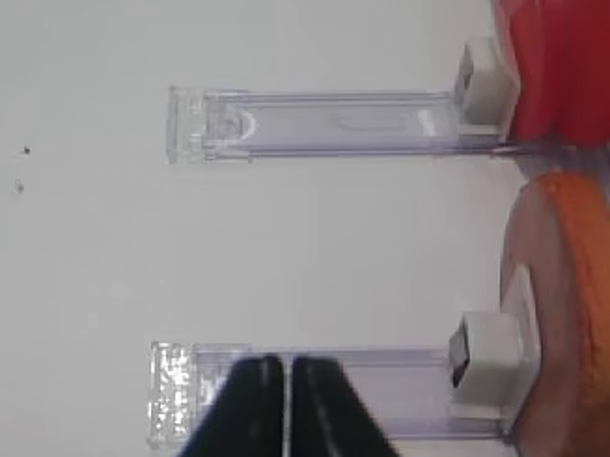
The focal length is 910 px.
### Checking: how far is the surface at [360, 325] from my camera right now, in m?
The camera sees the surface at [360, 325] at a depth of 0.332 metres.

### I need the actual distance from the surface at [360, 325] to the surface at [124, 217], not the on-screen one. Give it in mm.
In the real scene, the surface at [360, 325] and the surface at [124, 217] are separated by 104 millimetres, point to point.

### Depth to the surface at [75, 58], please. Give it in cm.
The distance from the camera to the surface at [75, 58] is 40.5 centimetres.

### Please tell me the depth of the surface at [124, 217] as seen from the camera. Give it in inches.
The surface at [124, 217] has a depth from the camera of 14.2 inches.

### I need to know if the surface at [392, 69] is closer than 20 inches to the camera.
Yes.

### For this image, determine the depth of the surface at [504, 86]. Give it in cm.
From the viewpoint of this photo, the surface at [504, 86] is 34.1 centimetres away.

